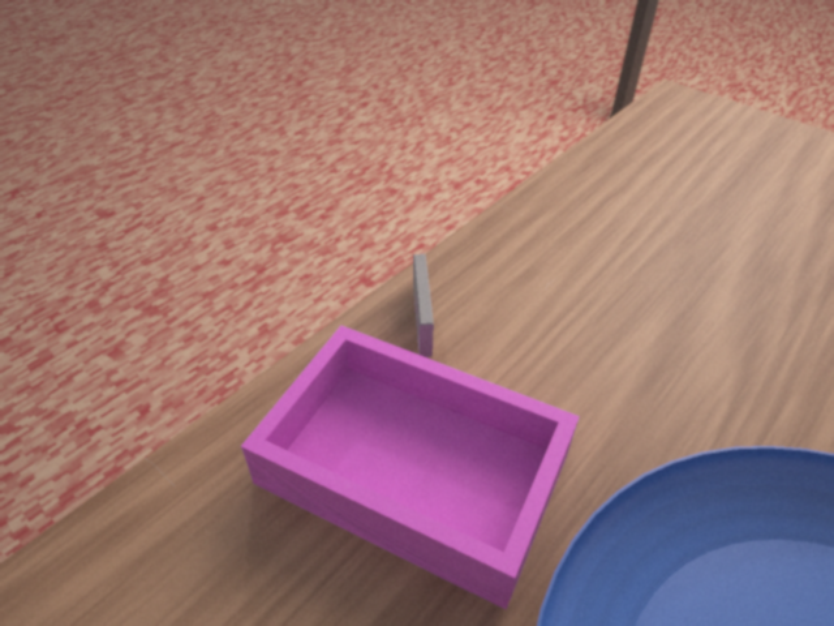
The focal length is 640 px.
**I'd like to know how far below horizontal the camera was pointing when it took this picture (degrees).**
45

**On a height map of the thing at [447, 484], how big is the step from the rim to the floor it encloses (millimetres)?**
25

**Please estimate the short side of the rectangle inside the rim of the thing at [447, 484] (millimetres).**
73

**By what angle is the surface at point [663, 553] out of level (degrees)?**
14

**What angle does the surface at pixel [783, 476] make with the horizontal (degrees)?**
32

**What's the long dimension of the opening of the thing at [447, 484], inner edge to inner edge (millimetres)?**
121

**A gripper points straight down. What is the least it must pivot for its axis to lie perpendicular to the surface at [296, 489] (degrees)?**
90

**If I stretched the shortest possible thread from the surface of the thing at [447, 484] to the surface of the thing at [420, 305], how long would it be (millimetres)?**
24

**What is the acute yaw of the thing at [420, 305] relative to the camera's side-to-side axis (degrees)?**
86

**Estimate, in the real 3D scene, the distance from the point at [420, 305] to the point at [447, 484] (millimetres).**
108

